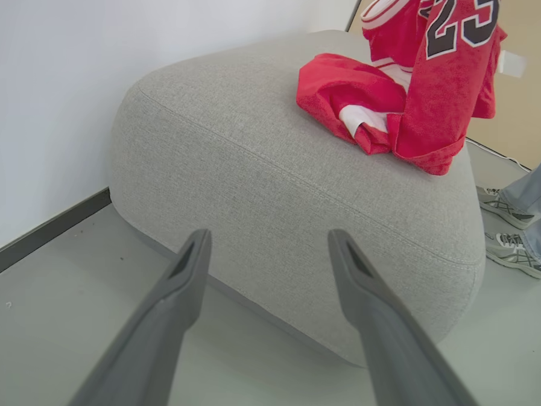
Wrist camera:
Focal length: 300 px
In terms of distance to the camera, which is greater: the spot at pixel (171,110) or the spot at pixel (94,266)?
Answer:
the spot at pixel (94,266)
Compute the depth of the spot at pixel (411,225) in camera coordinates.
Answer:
around 0.317m
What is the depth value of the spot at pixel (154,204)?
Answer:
around 0.414m
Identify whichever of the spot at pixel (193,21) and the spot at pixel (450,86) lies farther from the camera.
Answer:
the spot at pixel (193,21)
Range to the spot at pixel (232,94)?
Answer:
around 0.376m
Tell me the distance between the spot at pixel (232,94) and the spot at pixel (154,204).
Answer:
around 0.185m
